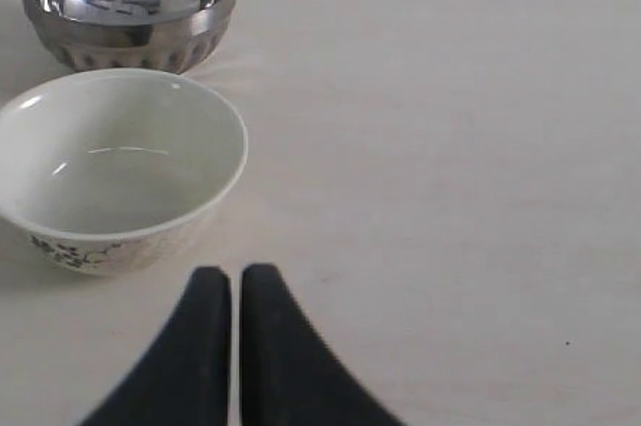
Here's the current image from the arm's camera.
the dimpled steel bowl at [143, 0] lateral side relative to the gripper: left
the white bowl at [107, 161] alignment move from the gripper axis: left by 7.1 cm, down by 8.4 cm
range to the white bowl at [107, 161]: 39.3 cm
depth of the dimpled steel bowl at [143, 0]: 49.0 cm
